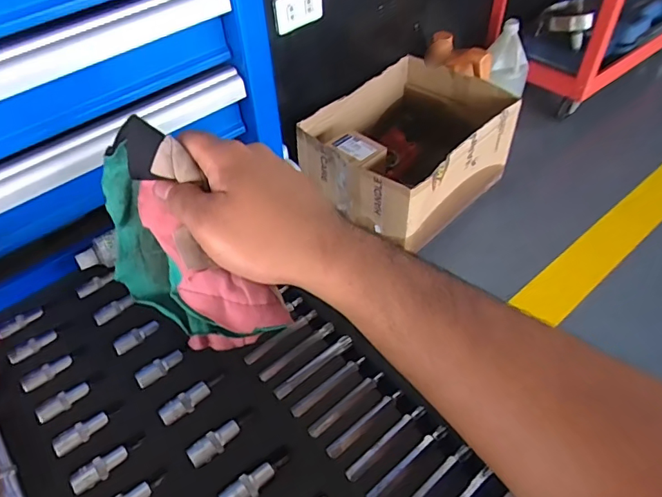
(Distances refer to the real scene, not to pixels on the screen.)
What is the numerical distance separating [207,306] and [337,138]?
38.49 inches

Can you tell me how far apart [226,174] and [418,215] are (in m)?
0.82

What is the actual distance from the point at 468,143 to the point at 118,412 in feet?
3.04

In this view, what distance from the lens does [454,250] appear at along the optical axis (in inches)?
57.67

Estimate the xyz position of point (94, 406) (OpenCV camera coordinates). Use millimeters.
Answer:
(-175, 117, 360)

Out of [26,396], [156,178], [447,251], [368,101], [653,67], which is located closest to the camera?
[156,178]

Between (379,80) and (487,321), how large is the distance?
116.6cm

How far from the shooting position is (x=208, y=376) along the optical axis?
0.37m

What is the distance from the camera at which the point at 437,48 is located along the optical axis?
4.389 ft

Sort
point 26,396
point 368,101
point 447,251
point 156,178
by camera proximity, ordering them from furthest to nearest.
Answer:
point 447,251 > point 368,101 > point 26,396 > point 156,178

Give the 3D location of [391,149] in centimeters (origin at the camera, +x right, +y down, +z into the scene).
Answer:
(17.2, -28.1, 143.1)

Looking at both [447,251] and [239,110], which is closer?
[239,110]

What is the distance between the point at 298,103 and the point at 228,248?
0.94m

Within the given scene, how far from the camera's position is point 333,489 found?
31.6 centimetres

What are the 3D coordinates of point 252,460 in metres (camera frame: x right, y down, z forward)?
(-0.053, 0.143, 0.329)

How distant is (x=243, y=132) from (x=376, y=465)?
13.61 inches

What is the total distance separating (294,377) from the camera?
369 millimetres

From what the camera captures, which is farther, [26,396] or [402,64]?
[402,64]

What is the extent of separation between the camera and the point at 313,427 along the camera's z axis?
34.2cm

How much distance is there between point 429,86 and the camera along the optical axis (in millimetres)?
1362

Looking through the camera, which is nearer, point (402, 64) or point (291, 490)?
point (291, 490)

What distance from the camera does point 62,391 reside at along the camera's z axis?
1.202 ft

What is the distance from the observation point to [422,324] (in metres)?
0.26
